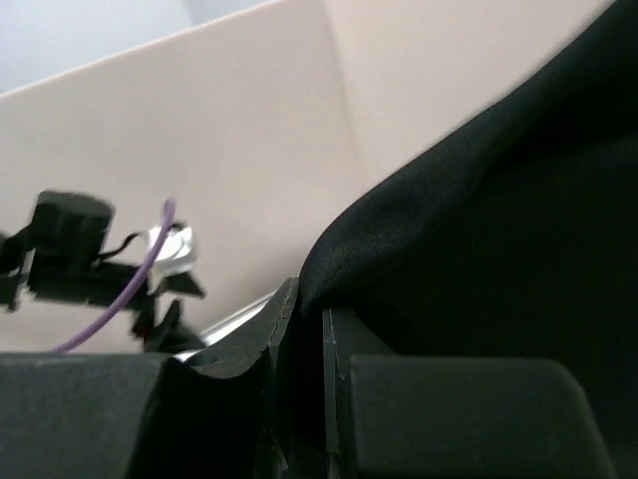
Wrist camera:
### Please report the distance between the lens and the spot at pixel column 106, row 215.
around 41.4cm

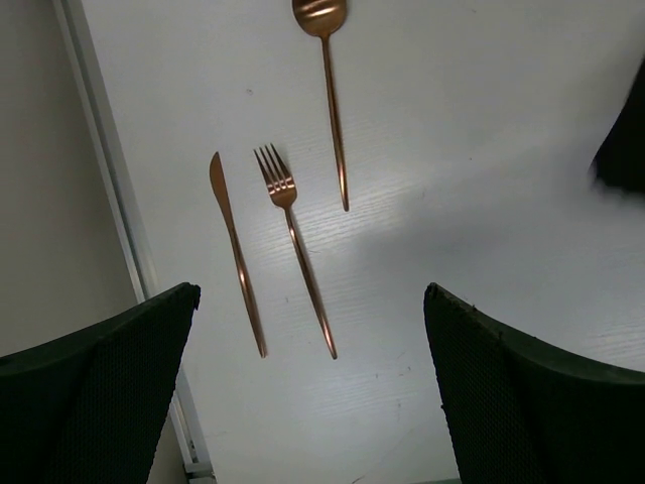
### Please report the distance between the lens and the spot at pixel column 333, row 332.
around 38.8cm

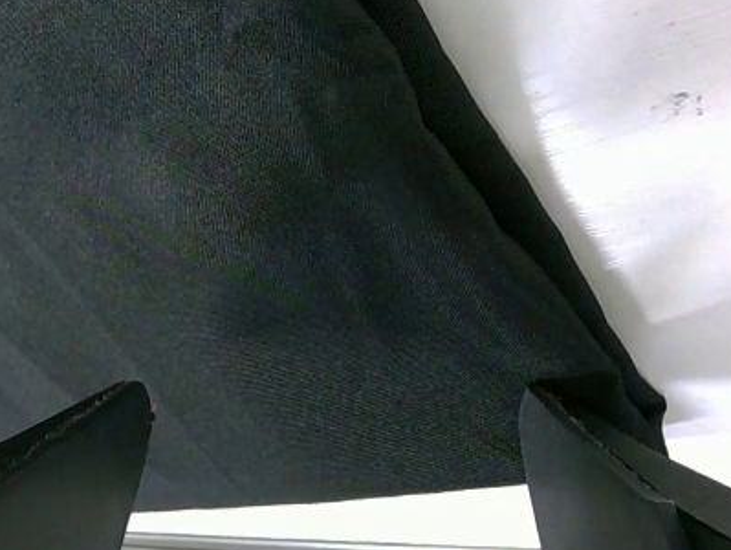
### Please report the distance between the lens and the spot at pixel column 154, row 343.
around 17.7cm

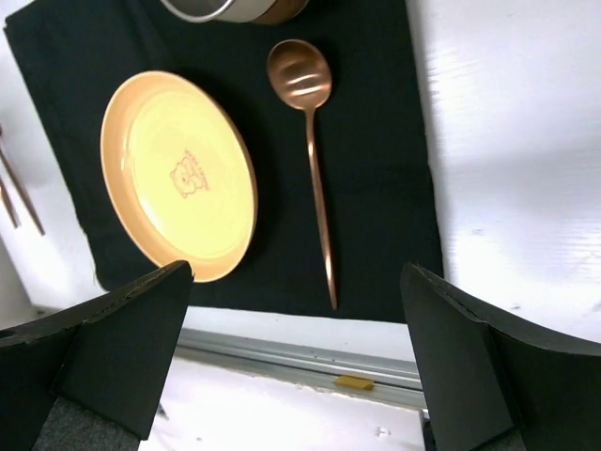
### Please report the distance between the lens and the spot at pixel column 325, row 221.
around 29.6cm

